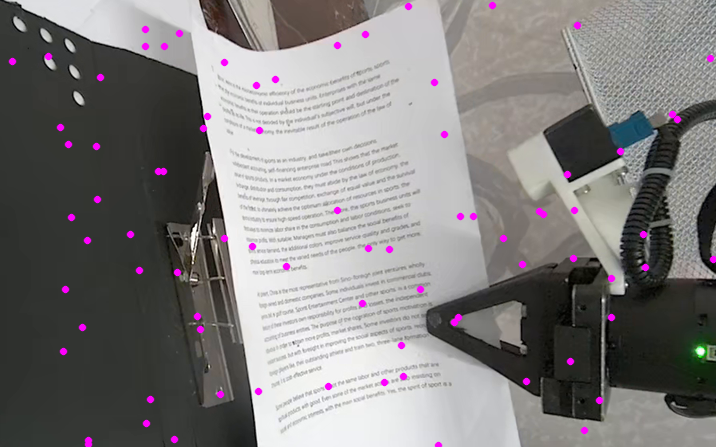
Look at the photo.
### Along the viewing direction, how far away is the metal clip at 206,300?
300 mm

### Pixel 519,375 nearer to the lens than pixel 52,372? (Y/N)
N

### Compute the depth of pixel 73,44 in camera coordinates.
277 mm

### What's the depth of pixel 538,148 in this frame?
322 mm

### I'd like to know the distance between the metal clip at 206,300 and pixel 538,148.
197 mm

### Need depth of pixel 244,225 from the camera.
336 mm

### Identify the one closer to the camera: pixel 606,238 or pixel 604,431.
pixel 606,238

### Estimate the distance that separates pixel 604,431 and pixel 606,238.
443 mm

